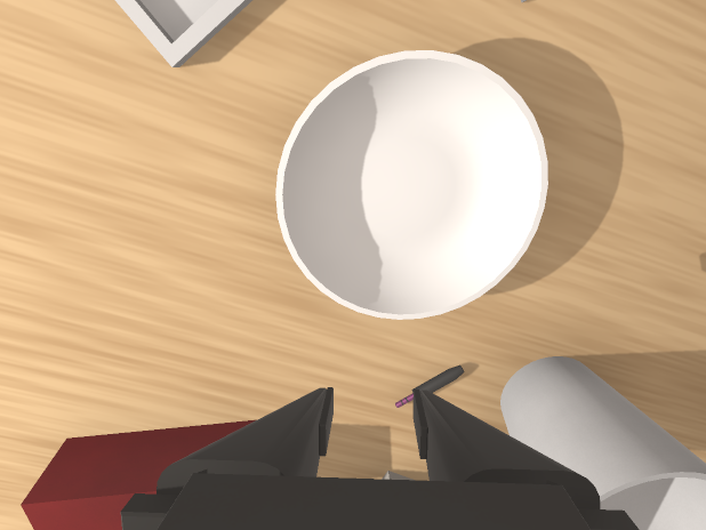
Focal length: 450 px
Not the pixel distance, the real one: how far is the surface at 163,90 from the plug located at 434,383? 21.2 cm
How much distance separates the camera from the plug located at 434,383? 27.1 cm
What is the distance between the camera and the bowl located at 411,184? 22.4 cm
What's farther from the viewpoint: the cup located at 612,449 or the surface at 41,452? the surface at 41,452
Estimate the distance between the camera and the surface at 470,98. 20.0 cm
Quick one: depth of the block located at 107,479? 24.7 cm
